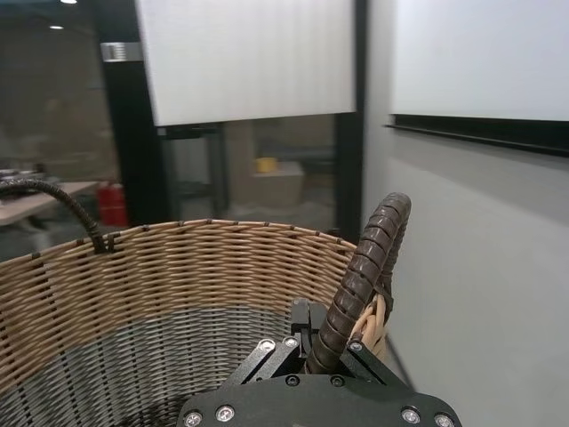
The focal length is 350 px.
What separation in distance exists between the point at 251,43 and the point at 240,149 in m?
0.73

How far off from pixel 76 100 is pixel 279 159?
8.063 ft

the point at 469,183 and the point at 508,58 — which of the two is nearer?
the point at 508,58

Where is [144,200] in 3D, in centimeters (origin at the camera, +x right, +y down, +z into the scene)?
(-73.8, -7.8, 184.5)

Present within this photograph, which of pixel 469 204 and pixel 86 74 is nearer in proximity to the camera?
pixel 469 204

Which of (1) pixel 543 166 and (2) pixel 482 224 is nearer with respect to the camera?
(1) pixel 543 166

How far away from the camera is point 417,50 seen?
1091mm

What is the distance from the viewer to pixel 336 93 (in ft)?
5.31

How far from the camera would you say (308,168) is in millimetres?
1970

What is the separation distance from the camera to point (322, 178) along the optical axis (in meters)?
1.94

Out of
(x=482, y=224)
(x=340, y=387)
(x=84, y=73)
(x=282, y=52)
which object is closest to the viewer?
(x=340, y=387)

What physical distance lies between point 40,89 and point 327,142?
3.00 m

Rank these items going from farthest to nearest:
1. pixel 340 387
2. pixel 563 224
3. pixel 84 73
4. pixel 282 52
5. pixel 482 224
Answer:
pixel 84 73
pixel 282 52
pixel 482 224
pixel 563 224
pixel 340 387

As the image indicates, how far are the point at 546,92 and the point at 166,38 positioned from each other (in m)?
1.24

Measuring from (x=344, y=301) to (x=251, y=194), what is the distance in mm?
2052

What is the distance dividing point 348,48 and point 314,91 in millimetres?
247

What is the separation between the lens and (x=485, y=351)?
2.999 ft

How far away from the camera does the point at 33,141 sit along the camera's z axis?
3.37 m

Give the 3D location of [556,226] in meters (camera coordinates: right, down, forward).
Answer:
(0.495, 0.020, 0.631)

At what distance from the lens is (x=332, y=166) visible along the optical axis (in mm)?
1874

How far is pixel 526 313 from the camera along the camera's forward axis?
29.36 inches

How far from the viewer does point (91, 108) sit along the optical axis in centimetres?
333.5

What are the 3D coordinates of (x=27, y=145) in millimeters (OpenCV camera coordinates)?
(-2502, -681, 3374)
